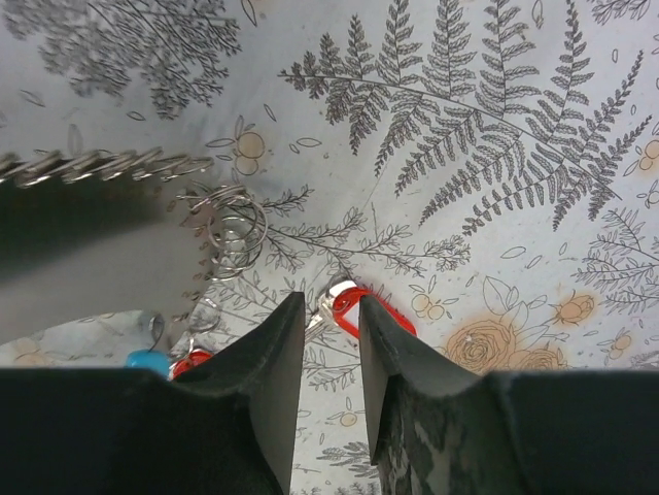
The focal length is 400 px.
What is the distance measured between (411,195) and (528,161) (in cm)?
5.3

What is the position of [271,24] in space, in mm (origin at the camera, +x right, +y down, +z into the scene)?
(-21, -78, 137)

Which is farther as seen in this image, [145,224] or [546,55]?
[546,55]

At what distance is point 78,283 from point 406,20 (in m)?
0.138

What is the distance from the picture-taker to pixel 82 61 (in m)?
0.132

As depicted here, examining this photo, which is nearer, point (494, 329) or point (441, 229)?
point (441, 229)

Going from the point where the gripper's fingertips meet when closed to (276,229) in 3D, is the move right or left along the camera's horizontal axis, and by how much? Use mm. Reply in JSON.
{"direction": "left", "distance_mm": 23}

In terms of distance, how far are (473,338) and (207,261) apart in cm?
13.6

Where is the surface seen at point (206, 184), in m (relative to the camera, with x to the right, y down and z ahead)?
(-0.048, -0.026, 0.152)

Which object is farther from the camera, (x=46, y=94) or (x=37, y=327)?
(x=46, y=94)

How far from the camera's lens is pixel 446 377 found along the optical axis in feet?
0.242

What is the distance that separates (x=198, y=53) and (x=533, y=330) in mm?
201

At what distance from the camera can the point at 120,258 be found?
124 millimetres

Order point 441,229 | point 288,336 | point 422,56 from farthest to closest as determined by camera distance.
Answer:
point 441,229 > point 422,56 > point 288,336

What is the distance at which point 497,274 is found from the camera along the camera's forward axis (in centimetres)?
19.3

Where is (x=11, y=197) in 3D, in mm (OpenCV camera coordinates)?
(-73, -12, 90)

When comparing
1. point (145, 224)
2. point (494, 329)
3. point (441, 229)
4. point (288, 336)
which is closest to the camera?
point (288, 336)

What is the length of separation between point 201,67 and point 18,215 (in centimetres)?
7.7

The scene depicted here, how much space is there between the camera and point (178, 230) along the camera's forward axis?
0.457 ft

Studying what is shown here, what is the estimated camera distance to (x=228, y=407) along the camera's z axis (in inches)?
1.76

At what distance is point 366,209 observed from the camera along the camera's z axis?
0.554 ft

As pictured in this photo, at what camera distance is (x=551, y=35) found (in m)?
0.153

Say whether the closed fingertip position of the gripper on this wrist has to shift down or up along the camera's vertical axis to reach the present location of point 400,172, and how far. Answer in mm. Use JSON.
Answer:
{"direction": "up", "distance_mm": 51}

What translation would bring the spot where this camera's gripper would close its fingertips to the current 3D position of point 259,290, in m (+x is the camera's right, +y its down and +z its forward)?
(-0.031, -0.002, 0.027)

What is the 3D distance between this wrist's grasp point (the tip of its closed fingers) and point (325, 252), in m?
0.031

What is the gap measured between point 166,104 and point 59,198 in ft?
0.190

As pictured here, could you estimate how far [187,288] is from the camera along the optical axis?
0.159m
